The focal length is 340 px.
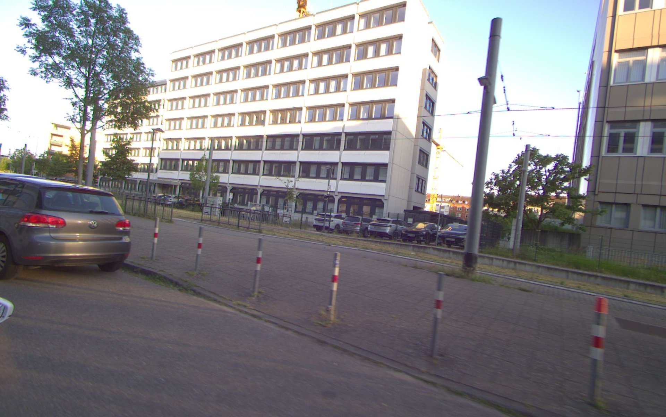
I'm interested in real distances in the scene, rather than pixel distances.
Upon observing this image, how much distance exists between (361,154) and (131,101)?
1070 inches

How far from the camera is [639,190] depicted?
72.1ft

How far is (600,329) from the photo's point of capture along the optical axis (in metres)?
5.50

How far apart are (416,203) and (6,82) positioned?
35463 millimetres

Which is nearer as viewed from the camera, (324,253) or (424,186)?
(324,253)

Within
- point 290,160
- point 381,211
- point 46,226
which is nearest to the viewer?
point 46,226

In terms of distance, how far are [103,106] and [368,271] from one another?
855 cm

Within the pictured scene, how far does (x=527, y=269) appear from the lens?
50.8 ft

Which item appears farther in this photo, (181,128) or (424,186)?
(181,128)

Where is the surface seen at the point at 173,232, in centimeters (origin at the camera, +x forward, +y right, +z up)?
(1205, -565, -51)

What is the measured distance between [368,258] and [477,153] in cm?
402

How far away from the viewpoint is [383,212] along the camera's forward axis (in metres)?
34.6

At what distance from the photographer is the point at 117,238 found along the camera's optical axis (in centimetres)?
579

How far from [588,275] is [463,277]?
30.8 ft

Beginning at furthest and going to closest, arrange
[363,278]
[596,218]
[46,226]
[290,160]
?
1. [290,160]
2. [596,218]
3. [363,278]
4. [46,226]

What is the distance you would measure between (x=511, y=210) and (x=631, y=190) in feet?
23.1

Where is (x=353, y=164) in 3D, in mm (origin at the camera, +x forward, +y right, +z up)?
(37046, 2072, 5529)

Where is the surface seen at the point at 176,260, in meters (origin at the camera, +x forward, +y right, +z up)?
(7.43, -3.44, -0.88)

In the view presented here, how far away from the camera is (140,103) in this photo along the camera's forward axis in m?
10.7

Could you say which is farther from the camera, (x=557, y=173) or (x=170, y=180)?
(x=170, y=180)

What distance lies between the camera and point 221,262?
7.67 metres

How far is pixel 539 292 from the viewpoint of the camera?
779cm

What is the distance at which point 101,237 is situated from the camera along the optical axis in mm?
5526
